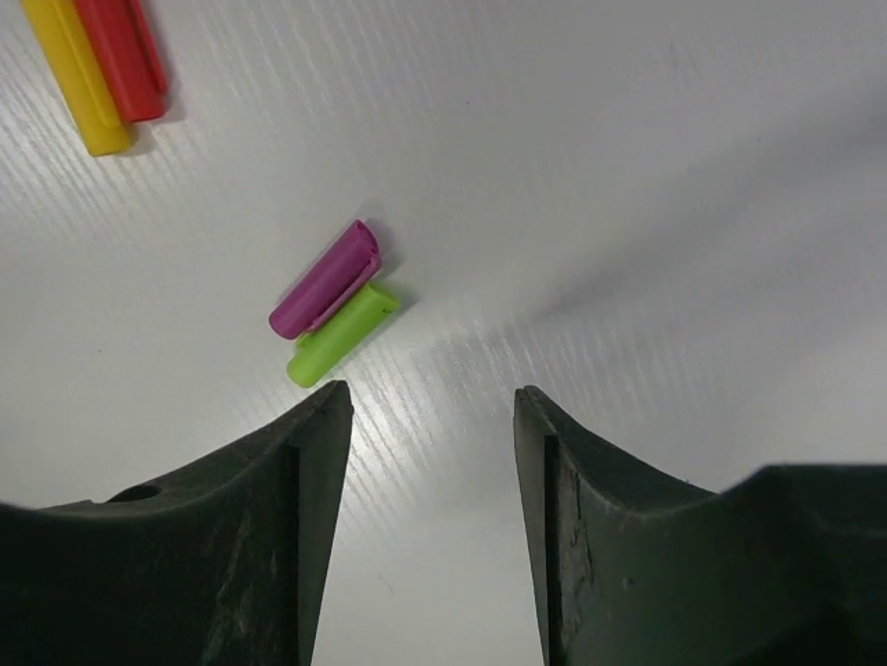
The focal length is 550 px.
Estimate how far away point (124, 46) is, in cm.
14.3
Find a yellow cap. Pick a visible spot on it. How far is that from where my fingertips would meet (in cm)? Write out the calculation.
Where the fingertips would meet: at (442, 390), depth ~ 14.9 cm
Yellow cap: at (88, 79), depth ~ 14.3 cm
Ahead = object depth - fingertip depth = 14.3 - 14.9 = -0.6 cm
Right of the fingertips ~ -9.4 cm
Down from the fingertips ~ -8.3 cm
Distance = sqrt(ahead**2 + right**2 + down**2) = sqrt((-0.6)**2 + (-9.4)**2 + (-8.3)**2) = 12.6 cm
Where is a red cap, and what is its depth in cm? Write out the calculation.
Position in the image: (115, 24)
Edge pixels: (100, 65), (153, 44)
Size in the image = sqrt((153 - 100)**2 + (65 - 44)**2) = 57 px
Actual size ~ 1.5 cm
Distance from the camera = focal length * actual size / size in the image = 550 * 1.5 / 57 = 14.5 cm
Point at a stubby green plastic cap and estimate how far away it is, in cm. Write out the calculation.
Position in the image: (322, 347)
Edge pixels: (329, 322), (353, 349)
Size in the image = sqrt((353 - 329)**2 + (349 - 322)**2) = 36 px
Actual size ~ 1.1 cm
Distance from the camera = focal length * actual size / size in the image = 550 * 1.1 / 36 = 16.8 cm
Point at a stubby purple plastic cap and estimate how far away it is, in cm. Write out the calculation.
Position in the image: (352, 260)
Edge pixels: (284, 336), (373, 237)
Size in the image = sqrt((373 - 284)**2 + (336 - 237)**2) = 133 px
Actual size ~ 4.1 cm
Distance from the camera = focal length * actual size / size in the image = 550 * 4.1 / 133 = 17.0 cm
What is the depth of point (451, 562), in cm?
20.7
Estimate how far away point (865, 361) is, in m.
0.179
